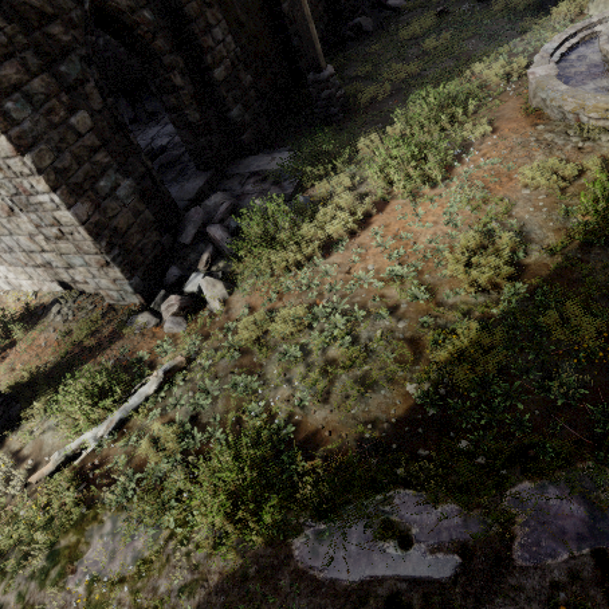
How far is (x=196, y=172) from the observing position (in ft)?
35.9

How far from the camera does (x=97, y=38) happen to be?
14.9 meters

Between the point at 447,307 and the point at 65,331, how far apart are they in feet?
24.2

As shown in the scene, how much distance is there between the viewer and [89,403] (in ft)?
21.9

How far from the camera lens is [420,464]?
4692mm

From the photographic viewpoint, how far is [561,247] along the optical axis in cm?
570

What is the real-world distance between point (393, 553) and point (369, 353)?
91.5 inches

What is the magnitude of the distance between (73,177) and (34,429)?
4230mm

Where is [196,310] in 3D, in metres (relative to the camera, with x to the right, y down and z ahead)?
(-1.93, 0.09, 7.68)

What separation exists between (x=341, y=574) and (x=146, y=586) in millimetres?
2221

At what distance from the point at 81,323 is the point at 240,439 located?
5.05 m

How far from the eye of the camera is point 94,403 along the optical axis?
6774 mm

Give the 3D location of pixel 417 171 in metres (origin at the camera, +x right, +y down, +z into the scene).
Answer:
(2.16, -2.57, 8.07)

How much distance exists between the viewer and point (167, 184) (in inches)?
434

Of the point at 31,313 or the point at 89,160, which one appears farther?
the point at 31,313

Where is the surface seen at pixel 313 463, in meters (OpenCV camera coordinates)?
(0.10, 1.80, 5.04)

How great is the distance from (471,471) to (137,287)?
629 centimetres

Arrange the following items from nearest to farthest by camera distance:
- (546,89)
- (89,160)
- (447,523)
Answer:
1. (447,523)
2. (89,160)
3. (546,89)

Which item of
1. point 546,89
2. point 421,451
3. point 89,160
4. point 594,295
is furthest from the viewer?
point 546,89

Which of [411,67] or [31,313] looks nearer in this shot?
[31,313]

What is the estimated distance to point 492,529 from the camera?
404 centimetres

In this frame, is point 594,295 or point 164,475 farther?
point 164,475

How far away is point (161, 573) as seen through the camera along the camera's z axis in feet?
16.1
